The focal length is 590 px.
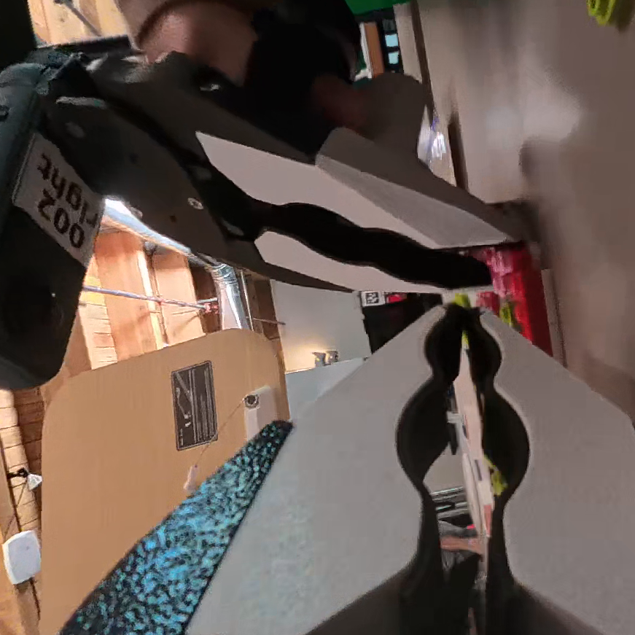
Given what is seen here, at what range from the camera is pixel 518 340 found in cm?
11.1

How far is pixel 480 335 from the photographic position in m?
0.118

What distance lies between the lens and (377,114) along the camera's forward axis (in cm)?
20.2

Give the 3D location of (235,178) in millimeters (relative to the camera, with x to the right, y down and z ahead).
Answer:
(-23, -43, 207)

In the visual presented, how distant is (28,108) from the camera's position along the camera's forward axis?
23.3 cm

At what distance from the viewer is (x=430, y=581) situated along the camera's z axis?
2.88 inches

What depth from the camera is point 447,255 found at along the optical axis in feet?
0.668

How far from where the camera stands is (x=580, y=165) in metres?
0.128

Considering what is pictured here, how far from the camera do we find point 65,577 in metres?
0.525

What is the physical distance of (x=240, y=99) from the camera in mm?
185
